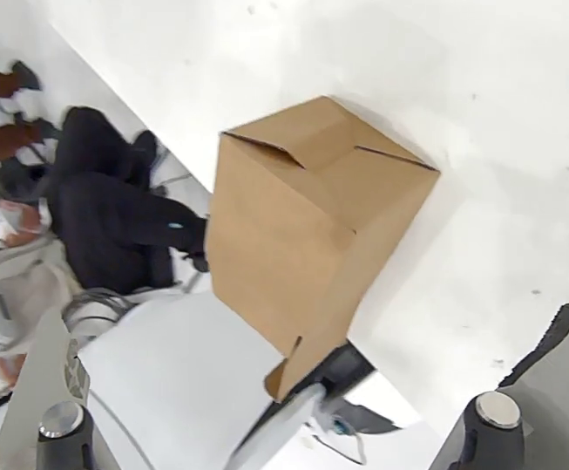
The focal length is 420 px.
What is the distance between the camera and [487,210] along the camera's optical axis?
20.7 centimetres

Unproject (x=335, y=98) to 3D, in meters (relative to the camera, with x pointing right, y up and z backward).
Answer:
(0.027, 0.076, -0.245)

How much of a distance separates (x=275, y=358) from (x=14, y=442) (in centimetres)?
37.6

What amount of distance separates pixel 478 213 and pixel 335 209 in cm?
8.5

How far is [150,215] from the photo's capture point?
0.908 m

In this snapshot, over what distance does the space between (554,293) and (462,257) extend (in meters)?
0.050

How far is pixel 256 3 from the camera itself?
10.09 inches

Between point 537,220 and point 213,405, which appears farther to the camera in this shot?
point 213,405

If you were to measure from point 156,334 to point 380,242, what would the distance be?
0.964 ft

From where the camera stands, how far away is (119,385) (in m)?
0.372

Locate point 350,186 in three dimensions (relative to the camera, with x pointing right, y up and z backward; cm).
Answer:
(2.8, 2.1, -19.0)

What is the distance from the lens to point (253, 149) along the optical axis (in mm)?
192

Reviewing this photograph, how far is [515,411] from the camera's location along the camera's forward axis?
72mm

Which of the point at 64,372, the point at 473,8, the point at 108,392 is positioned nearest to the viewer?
the point at 64,372

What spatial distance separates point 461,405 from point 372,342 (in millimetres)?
77

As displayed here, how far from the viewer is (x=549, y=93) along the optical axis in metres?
0.169

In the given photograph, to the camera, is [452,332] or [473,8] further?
[452,332]

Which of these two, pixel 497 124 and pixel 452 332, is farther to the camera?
pixel 452 332

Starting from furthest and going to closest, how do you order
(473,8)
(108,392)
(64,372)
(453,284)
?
(108,392) → (453,284) → (473,8) → (64,372)

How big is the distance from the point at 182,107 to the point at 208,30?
0.075 metres

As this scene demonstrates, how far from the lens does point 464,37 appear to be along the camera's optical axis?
0.184 m

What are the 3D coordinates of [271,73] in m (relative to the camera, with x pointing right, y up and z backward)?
(-0.010, 0.099, -0.270)

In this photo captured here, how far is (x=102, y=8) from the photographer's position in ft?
1.206
